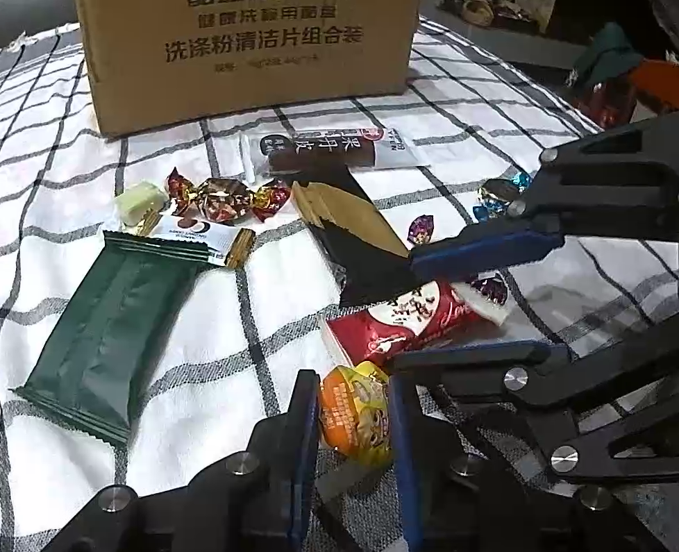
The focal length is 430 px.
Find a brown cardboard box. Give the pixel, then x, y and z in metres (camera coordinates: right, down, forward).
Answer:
(253, 11), at (-0.055, -0.164, 0.225)

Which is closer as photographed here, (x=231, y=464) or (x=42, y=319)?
(x=231, y=464)

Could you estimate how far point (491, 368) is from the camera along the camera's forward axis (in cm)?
11.8

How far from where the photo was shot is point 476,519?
62 mm

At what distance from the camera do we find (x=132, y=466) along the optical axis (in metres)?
0.119

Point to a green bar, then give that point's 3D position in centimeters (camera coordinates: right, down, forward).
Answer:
[116, 333], at (-8.5, 2.2, 14.6)

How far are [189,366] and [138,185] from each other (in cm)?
11.2

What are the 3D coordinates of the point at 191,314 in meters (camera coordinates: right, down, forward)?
(-0.059, 0.015, 0.163)

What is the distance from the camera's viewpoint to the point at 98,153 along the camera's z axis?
0.240m

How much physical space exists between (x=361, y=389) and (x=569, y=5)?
3137mm

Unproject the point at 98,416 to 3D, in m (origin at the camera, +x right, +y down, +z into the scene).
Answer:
(-0.084, 0.048, 0.125)

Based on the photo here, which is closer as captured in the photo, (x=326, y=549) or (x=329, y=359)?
(x=326, y=549)

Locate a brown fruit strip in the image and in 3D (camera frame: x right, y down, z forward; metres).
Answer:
(332,147), at (-0.004, -0.071, 0.229)

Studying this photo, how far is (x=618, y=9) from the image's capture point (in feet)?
7.225

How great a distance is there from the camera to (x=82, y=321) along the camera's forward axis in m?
0.147

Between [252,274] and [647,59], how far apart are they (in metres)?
0.606

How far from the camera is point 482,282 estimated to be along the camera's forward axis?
16.6 cm

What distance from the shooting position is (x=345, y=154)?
232 millimetres

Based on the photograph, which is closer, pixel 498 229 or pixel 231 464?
pixel 231 464

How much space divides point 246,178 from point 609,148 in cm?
17.7
